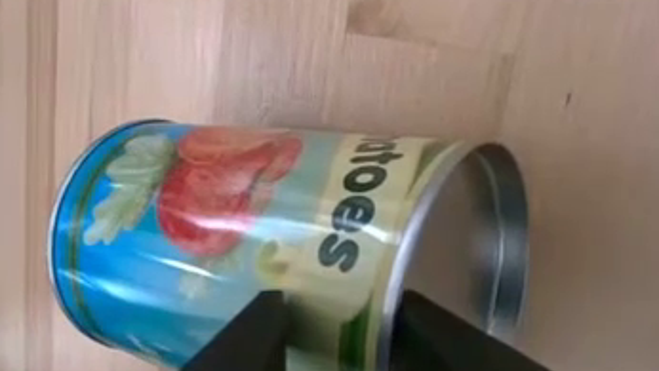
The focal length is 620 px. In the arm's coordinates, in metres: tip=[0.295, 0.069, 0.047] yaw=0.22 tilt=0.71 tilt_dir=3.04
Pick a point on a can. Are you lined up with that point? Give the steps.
Can: at (212, 214)
Where the gripper would land if it went straight down: (343, 328)
Gap right in the picture: about -0.031 m
Gap up in the picture: about 0.018 m
Picture right, in the arm's axes = (cos(yaw), sin(yaw)) = (cos(0.22), sin(0.22)) = (0.976, 0.218)
Picture up, in the arm's axes = (-sin(yaw), cos(yaw)) = (-0.218, 0.976)
Move = gap right * picture right + gap up * picture up = -0.031 * (0.976, 0.218) + 0.018 * (-0.218, 0.976) = (-0.034, 0.011) m
Target = tip + move = (0.295, 0.069) + (-0.034, 0.011) = (0.261, 0.080) m
Distance to move = sqrt((-0.034)^2 + 0.011^2) = 0.036 m
Lined up (within 0.02 m)? 0.036 >= 0.02, so no
